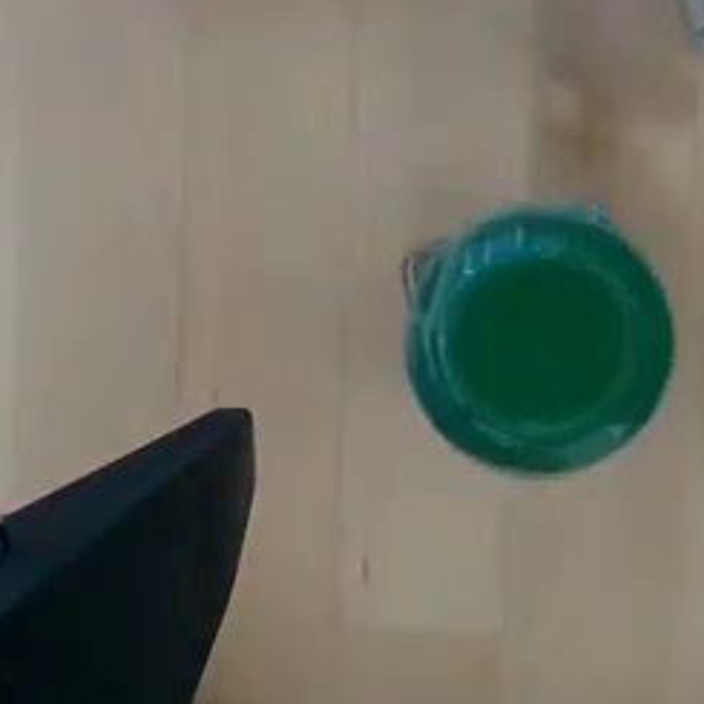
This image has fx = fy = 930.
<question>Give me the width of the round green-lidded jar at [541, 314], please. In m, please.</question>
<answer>0.043 meters.</answer>
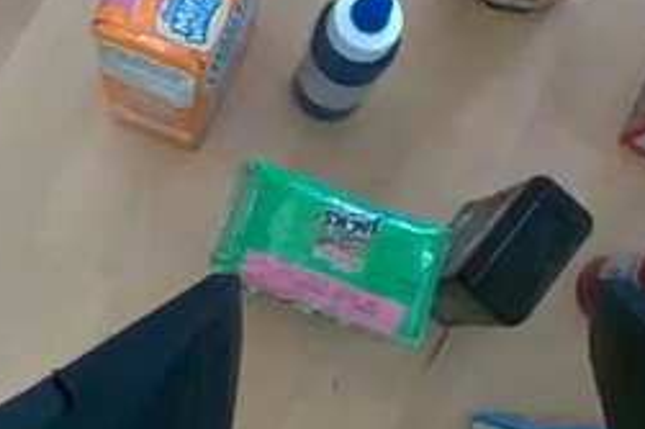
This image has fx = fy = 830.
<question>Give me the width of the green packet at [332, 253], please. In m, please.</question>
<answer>0.039 meters.</answer>
